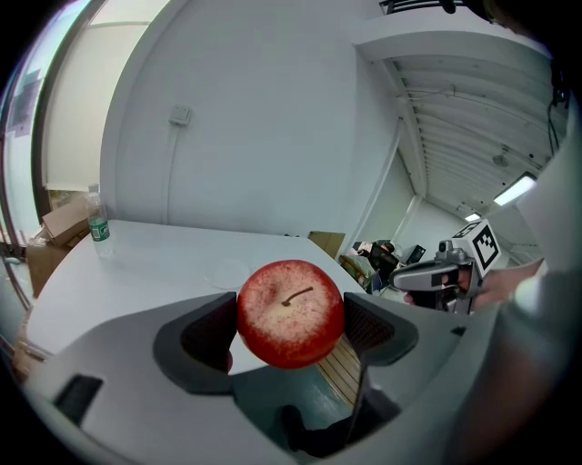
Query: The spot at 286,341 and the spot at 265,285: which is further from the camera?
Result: The spot at 265,285.
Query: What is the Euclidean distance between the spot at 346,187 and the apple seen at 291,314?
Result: 51.5 in.
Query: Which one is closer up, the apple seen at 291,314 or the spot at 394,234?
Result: The apple seen at 291,314.
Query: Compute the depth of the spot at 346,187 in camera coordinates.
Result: 46.6 in.
